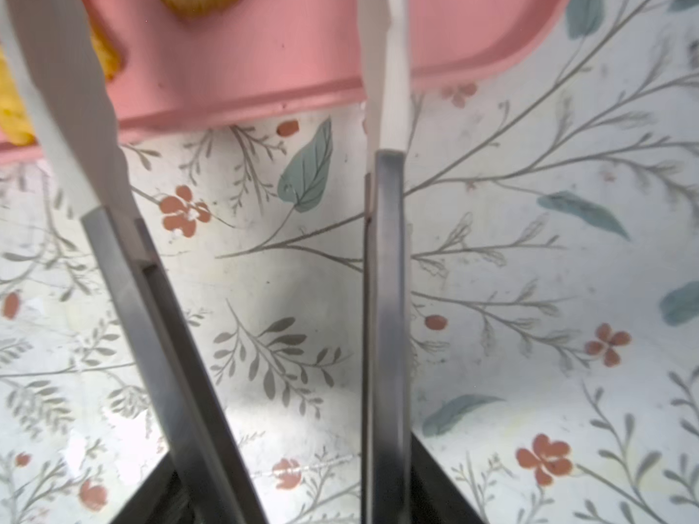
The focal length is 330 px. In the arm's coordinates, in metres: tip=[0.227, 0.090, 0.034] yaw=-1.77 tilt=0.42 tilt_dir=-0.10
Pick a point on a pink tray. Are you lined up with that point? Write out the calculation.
Pink tray: pixel (262, 59)
Where the gripper would land: (307, 394)
Error right in the image ≈ -0.017 m
Error up in the image ≈ 0.115 m
Image right, in the arm's axes = (cos(yaw), sin(yaw)) = (cos(-1.77), sin(-1.77)) = (-0.198, -0.980)
Image up, in the arm's axes = (-sin(yaw), cos(yaw)) = (0.980, -0.198)
Move = error right × image right + error up × image up = -0.017 × (-0.198, -0.980) + 0.115 × (0.980, -0.198) = (0.116, -0.006) m
New position = tip + move = (0.227, 0.090) + (0.116, -0.006) = (0.343, 0.084) m
Length of the move = √(0.116² + (-0.006)²) = 0.116 m
Lined up (within 0.02 m)? 0.116 ≥ 0.02, so no
